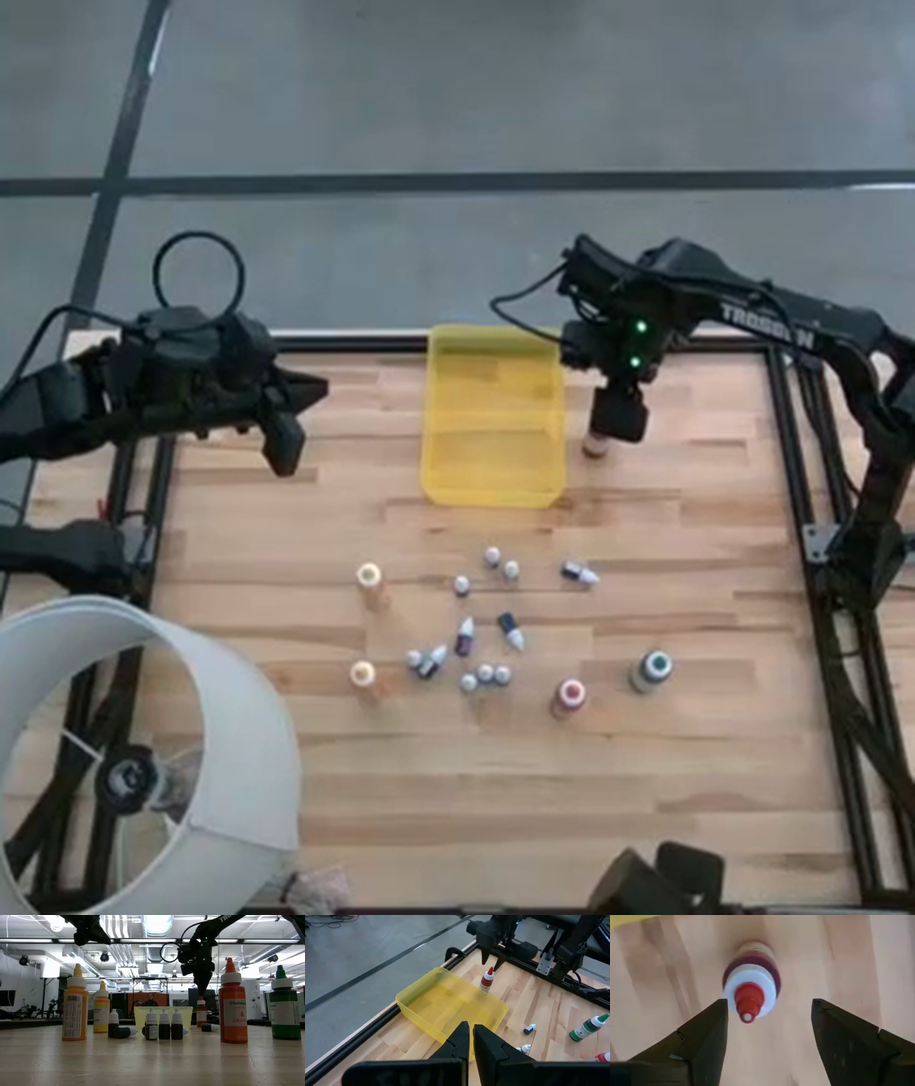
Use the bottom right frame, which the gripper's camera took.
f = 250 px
The red-capped bottle located at [752, 983] — how much sideways and how much up or down to line up?
10 mm left; 7 mm up
Give me the depth of the red-capped bottle located at [752, 983].
122 mm
